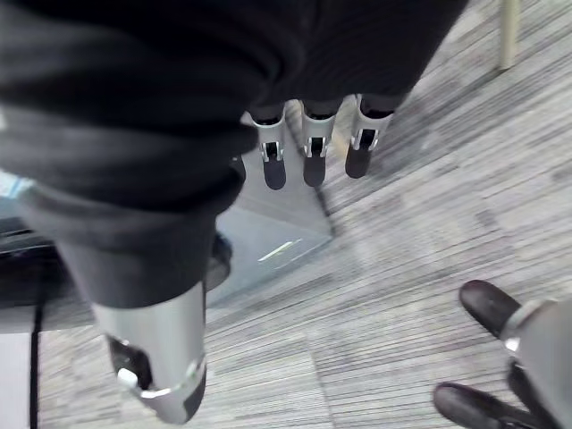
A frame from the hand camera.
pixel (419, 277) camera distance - 21.3 inches.
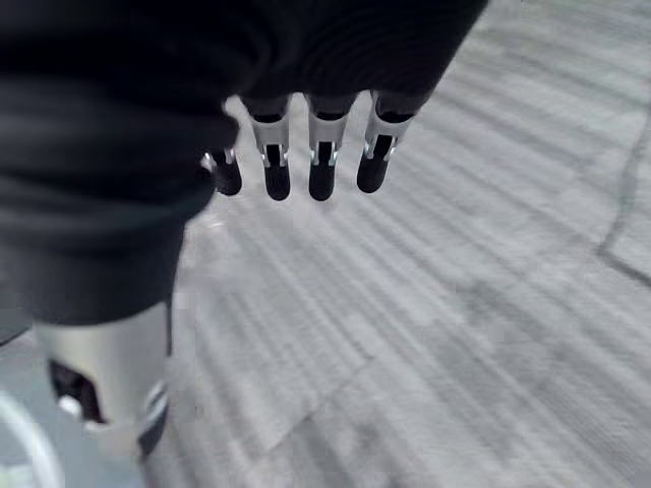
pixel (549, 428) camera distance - 16.0 inches.
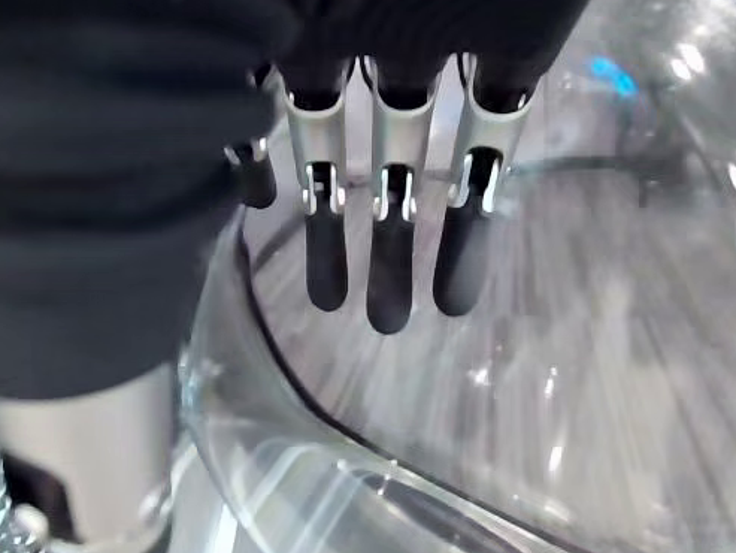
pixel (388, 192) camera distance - 5.6 inches.
